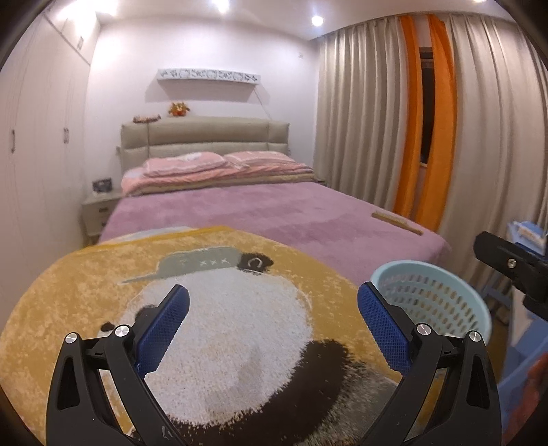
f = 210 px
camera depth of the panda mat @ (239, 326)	21 cm
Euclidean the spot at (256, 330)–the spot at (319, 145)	274 cm
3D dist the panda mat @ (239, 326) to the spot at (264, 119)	245 cm
